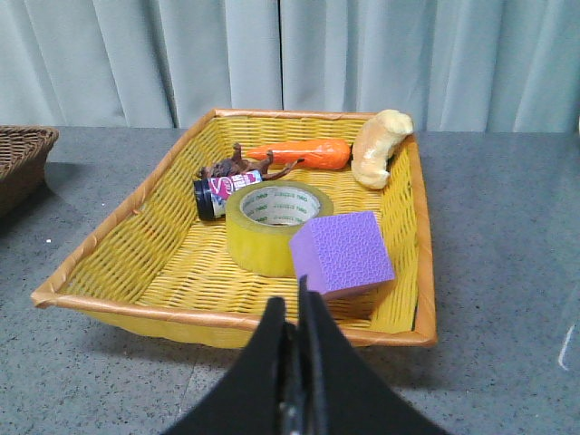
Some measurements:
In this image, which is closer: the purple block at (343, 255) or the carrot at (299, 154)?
The purple block is nearer.
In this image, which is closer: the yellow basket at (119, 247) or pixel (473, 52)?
The yellow basket at (119, 247) is nearer.
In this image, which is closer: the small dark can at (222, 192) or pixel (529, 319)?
Pixel (529, 319) is nearer.
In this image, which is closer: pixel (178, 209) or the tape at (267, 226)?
The tape at (267, 226) is nearer.
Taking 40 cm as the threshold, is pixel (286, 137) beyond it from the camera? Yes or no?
Yes
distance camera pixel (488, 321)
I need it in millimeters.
Around 389 mm.
